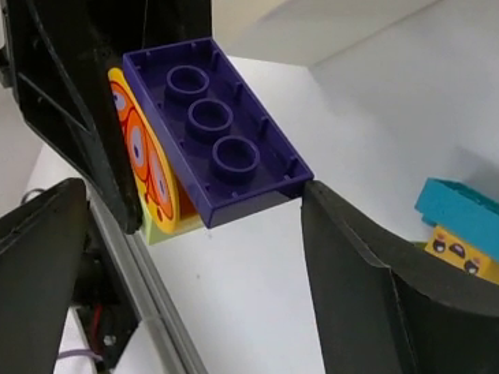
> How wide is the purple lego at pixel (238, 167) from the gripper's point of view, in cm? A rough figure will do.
Somewhere near 3cm.
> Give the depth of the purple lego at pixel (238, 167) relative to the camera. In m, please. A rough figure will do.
It's 0.15m away.
